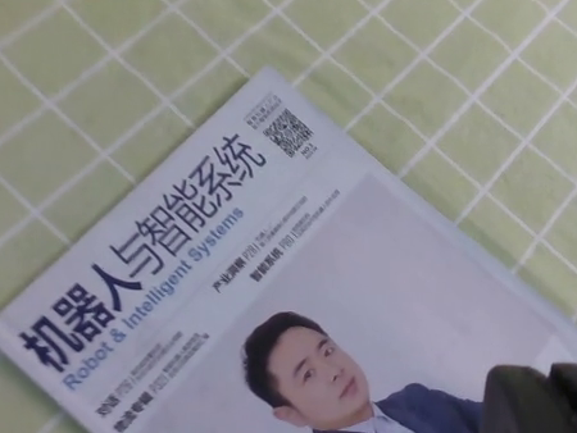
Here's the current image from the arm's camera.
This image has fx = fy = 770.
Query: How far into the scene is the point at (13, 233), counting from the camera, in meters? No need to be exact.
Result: 0.37 meters
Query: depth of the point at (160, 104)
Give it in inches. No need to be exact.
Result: 16 inches
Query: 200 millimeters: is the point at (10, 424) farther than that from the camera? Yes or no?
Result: yes
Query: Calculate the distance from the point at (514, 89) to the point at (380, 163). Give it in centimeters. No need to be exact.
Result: 11 centimeters
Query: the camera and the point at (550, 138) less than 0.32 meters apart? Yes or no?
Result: no
